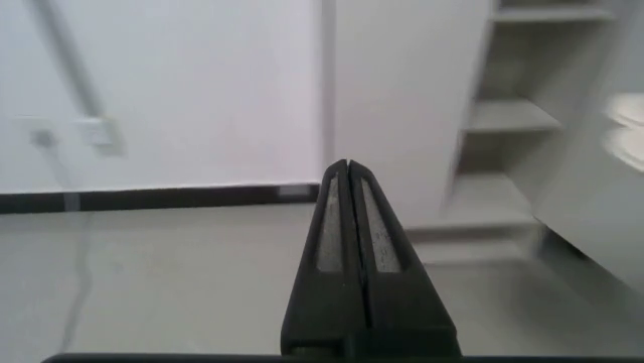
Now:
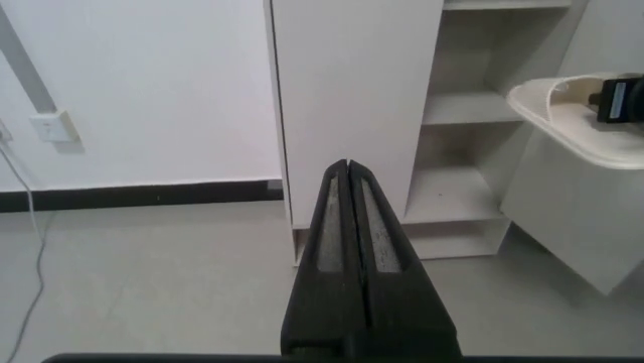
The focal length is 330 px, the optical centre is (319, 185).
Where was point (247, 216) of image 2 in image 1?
[279, 219]
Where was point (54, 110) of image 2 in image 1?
[101, 115]
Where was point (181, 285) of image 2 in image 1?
[220, 285]
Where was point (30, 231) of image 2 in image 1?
[71, 231]
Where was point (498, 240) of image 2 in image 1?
[531, 245]
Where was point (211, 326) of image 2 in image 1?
[253, 325]
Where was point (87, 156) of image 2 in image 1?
[127, 159]
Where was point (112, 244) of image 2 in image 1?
[150, 245]
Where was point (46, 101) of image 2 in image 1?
[94, 106]
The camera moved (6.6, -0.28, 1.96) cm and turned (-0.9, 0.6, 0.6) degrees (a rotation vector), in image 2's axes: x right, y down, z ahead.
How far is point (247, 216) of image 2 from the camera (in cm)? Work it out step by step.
Same point in image 1: (279, 219)
Lens distortion: small
With the camera's turn undone = (279, 219) rotated by (0.9, -0.6, -0.6) degrees = (276, 214)
Disparity in x = 276 − 247 = 29 px
Pixels from centre = 276 − 319 = -43 px
Depth = (focal length × move right − pixels from centre × move ahead) ÷ disparity = (330 × 6.6 − (-43) × 1.96) ÷ 29 = (2178 − (-84.28)) ÷ 29 = 2262.28 ÷ 29 = 78.0 cm
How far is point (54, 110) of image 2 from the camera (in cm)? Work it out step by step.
Same point in image 1: (101, 115)
Lens distortion: small
With the camera's turn undone = (101, 115) rotated by (0.9, -0.6, -0.6) degrees = (94, 111)
Disparity in x = 94 − 54 = 40 px
Pixels from centre = 94 − 319 = -225 px
Depth = (focal length × move right − pixels from centre × move ahead) ÷ disparity = (330 × 6.6 − (-225) × 1.96) ÷ 40 = (2178 − (-441)) ÷ 40 = 2619 ÷ 40 = 65.5 cm
